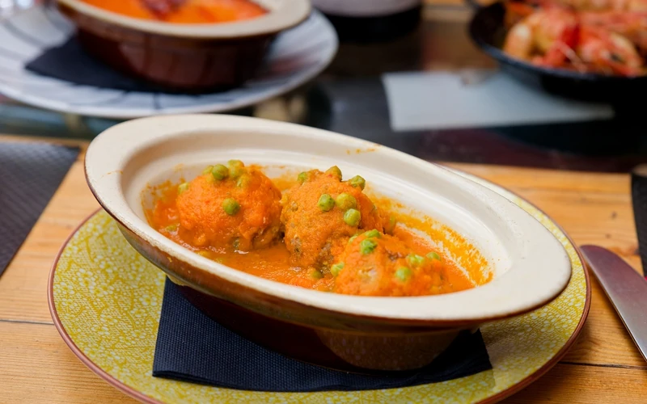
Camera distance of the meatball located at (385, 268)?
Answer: 35.7 centimetres.
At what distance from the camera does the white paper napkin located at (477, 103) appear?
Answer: 71.2 centimetres.
